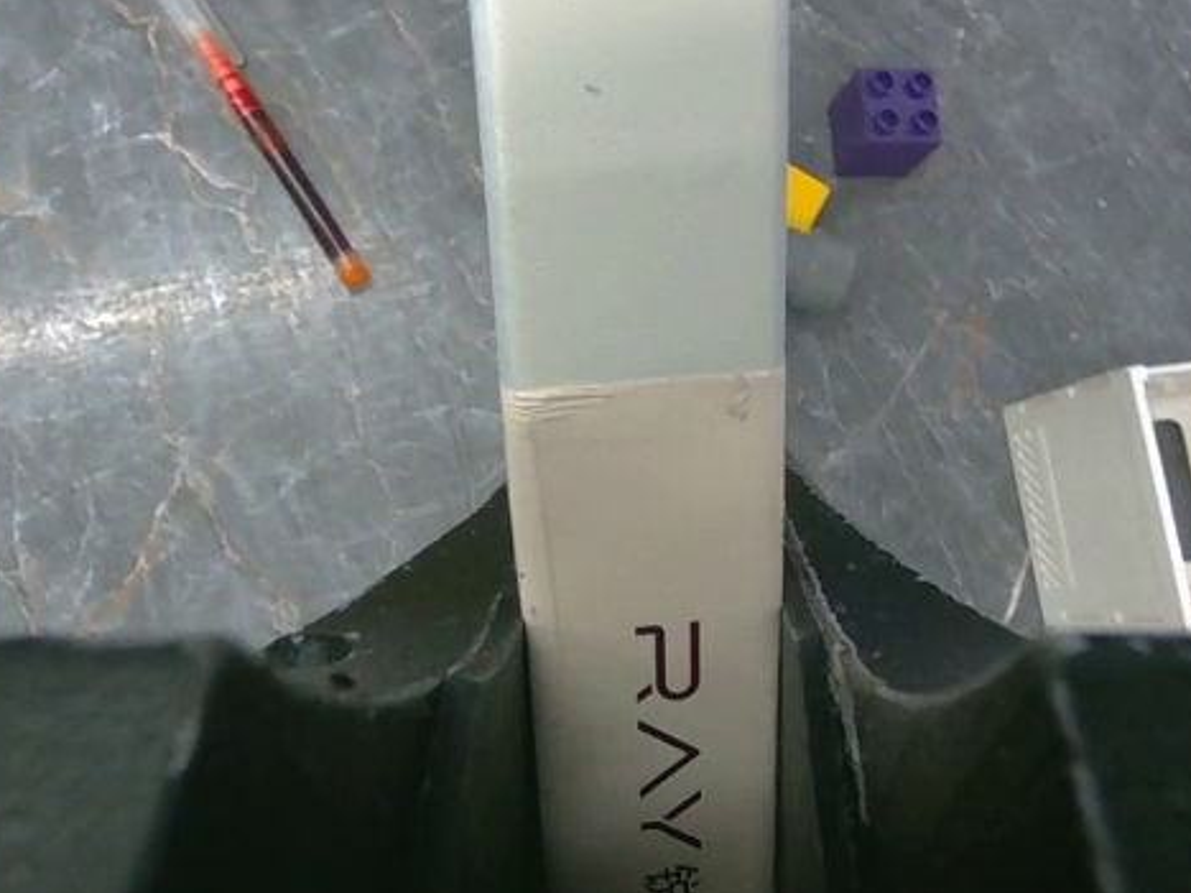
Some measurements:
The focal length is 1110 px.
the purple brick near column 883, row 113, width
45 millimetres

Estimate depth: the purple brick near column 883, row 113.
427 millimetres

